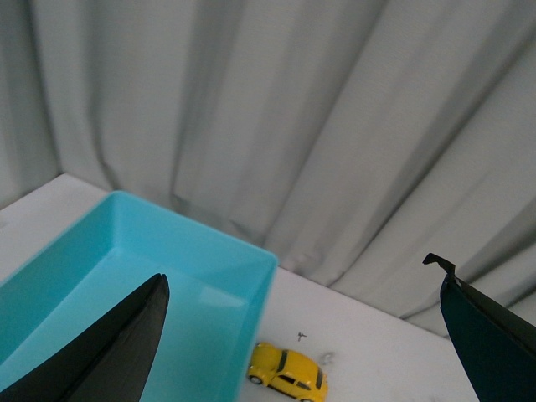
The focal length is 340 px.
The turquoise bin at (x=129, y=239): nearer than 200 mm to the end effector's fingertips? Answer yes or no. no
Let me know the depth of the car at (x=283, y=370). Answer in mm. 395 mm
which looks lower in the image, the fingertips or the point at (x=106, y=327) the point at (x=106, y=327)
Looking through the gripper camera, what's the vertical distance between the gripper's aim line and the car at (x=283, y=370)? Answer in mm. down: 297 mm
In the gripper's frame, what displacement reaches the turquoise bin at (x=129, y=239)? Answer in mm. left: 208 mm; down: 213 mm; forward: 315 mm
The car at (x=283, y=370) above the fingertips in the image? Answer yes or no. no
